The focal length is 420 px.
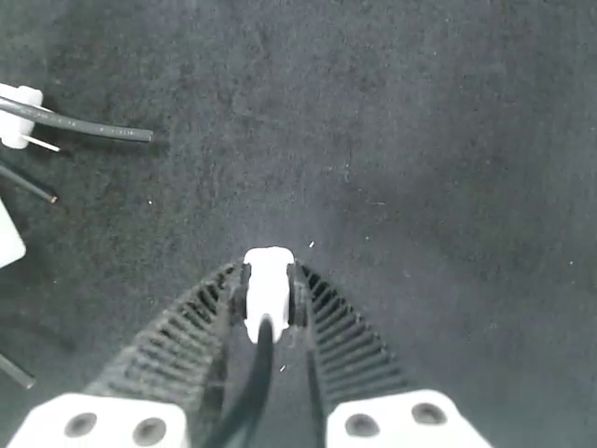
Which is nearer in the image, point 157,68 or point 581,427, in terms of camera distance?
point 157,68

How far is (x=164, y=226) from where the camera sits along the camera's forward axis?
0.175m

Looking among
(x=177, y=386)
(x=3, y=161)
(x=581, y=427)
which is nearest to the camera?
(x=177, y=386)

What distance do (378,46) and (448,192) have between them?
0.070 metres

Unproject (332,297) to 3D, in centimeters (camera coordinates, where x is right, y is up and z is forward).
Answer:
(0.6, -2.0, 11.4)

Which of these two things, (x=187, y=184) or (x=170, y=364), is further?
(x=187, y=184)

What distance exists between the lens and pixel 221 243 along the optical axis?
0.178 meters

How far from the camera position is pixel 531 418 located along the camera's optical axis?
200 millimetres

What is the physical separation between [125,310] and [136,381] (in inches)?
4.06

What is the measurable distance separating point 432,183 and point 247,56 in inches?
3.74

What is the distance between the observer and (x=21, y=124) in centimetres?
16.4

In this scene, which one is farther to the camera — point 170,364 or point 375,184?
point 375,184

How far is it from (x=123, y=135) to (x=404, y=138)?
0.117m

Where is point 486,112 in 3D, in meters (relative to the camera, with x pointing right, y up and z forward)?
(0.078, 0.049, 0.185)

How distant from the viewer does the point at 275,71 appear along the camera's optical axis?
17.5 cm

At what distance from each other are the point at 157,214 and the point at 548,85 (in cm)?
17.9

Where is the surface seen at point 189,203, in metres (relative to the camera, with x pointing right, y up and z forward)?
(-0.050, 0.009, 0.176)

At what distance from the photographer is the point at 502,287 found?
0.193 m

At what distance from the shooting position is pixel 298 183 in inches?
7.07

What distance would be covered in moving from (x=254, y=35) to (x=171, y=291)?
11.2 centimetres

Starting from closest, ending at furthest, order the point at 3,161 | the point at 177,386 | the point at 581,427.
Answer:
the point at 177,386, the point at 3,161, the point at 581,427

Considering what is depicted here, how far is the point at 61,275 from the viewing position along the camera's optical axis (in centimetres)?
17.3

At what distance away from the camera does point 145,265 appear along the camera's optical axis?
0.176 metres
